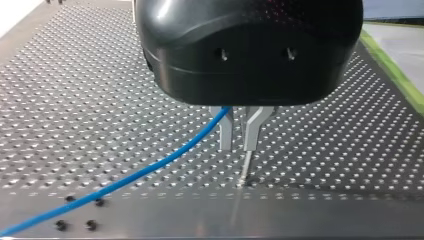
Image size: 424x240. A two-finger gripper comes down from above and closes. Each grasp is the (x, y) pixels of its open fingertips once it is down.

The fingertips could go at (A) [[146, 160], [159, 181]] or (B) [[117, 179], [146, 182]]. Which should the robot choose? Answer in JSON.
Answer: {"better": "A", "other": "slips"}

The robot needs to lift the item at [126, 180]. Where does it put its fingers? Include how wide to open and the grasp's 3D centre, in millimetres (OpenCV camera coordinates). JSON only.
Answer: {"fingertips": [[125, 172], [139, 190]], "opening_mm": 33, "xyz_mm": [-98, 61, 359]}

